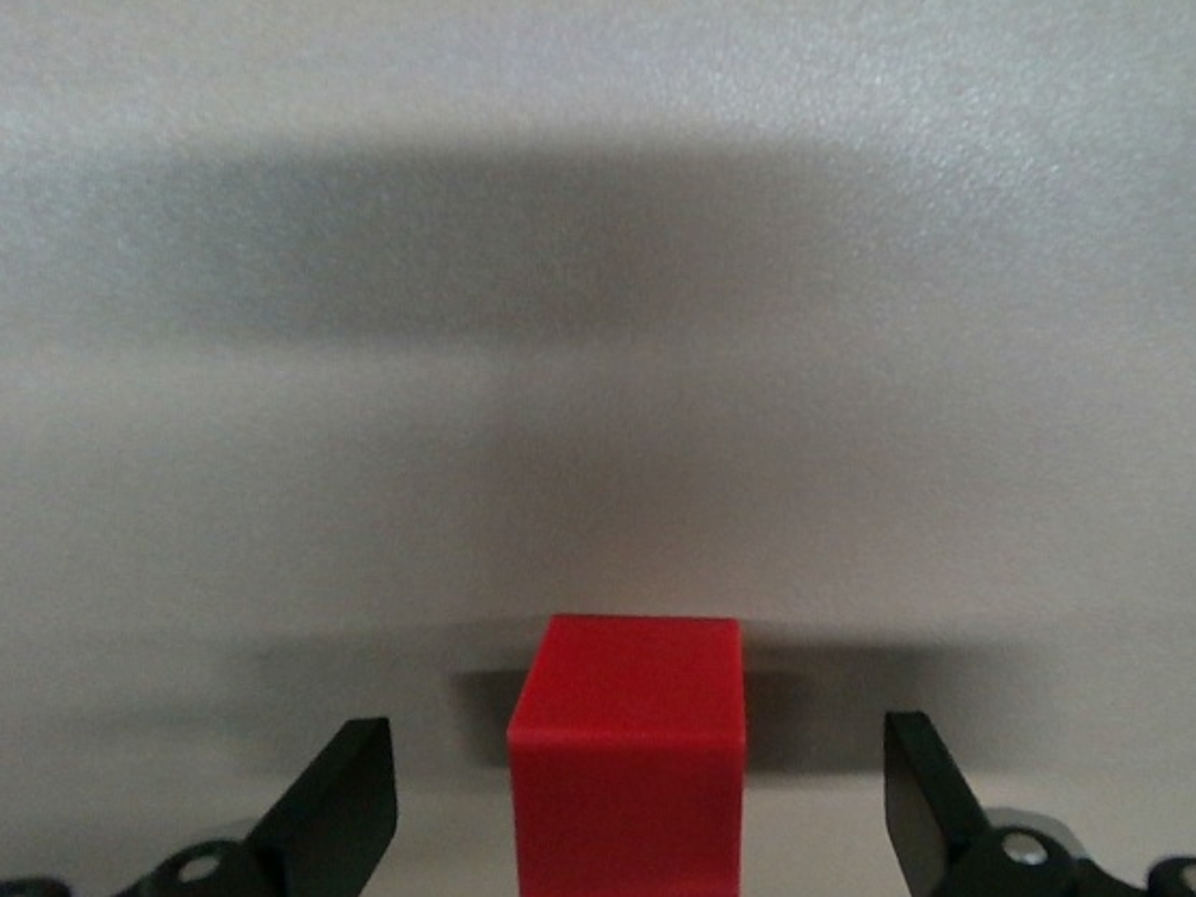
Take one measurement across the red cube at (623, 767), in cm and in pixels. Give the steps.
Actual size ≈ 3.6 cm
Edge pixels: (508, 765), (743, 771)
Size in pixels = √((743 - 508)² + (771 - 765)²) = 235 px
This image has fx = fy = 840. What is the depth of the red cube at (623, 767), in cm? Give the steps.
Depth = focal length · actual size / size in pixels = 840 · 3.6 / 235 = 12.9 cm
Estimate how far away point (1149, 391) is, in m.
0.139
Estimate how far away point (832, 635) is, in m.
0.153
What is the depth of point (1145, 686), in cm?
15.4
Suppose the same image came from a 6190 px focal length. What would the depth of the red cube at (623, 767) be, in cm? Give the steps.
Depth = focal length · actual size / size in pixels = 6190 · 3.6 / 235 = 94.8 cm
